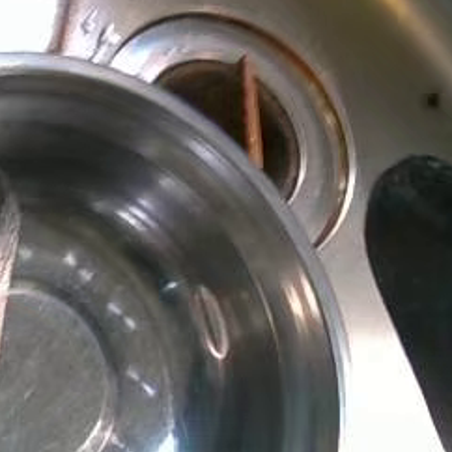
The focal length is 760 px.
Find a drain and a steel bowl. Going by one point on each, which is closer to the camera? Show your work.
Drain: pixel (223, 66), depth ≈ 29.3 cm
Steel bowl: pixel (159, 423), depth ≈ 21.8 cm
Comparison: 21.8 < 29.3
Closer to the camera: steel bowl
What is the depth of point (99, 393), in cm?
21.7
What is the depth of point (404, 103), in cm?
31.5
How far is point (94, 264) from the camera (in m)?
0.220
